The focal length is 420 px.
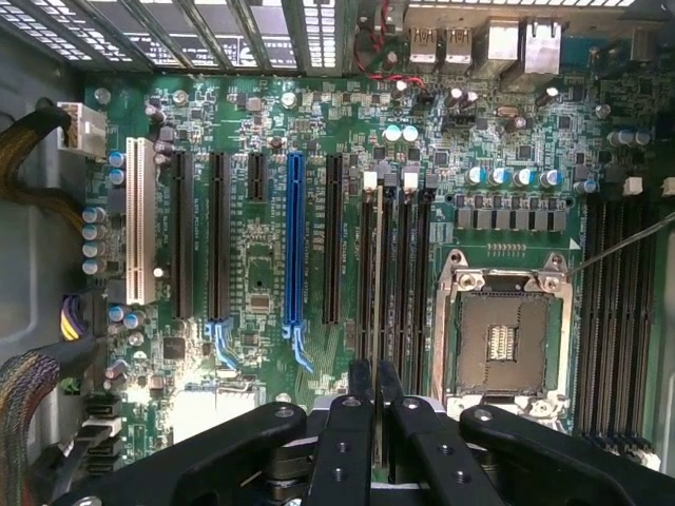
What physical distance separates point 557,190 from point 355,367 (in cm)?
15.9

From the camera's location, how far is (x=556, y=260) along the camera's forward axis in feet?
0.748

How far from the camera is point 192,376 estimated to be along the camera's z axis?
23.0cm

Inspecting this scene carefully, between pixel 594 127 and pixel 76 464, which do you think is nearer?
pixel 76 464

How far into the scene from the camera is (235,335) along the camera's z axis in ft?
0.750

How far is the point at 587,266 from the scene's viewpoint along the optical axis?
8.87 inches

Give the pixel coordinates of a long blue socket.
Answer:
[293,237]

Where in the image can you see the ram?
[379,274]

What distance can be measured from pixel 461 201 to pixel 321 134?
8.4 cm

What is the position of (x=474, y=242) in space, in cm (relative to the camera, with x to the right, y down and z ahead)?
(7.5, -0.8, 22.7)

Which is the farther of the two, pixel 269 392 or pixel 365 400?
pixel 269 392

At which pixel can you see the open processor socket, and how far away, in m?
[498,337], 0.229 m

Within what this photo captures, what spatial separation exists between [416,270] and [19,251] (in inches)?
7.57

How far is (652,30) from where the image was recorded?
200mm

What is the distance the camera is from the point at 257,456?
9.3 cm

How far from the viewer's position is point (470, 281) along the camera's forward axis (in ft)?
0.732

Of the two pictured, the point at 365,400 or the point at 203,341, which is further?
the point at 203,341

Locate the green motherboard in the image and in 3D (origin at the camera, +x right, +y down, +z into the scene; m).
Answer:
(258, 265), at (-0.042, 0.004, 0.226)

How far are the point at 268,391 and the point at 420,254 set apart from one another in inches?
4.44

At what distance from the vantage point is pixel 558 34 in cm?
19.1

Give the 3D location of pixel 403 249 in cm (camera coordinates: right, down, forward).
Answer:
(3.6, -0.5, 22.3)
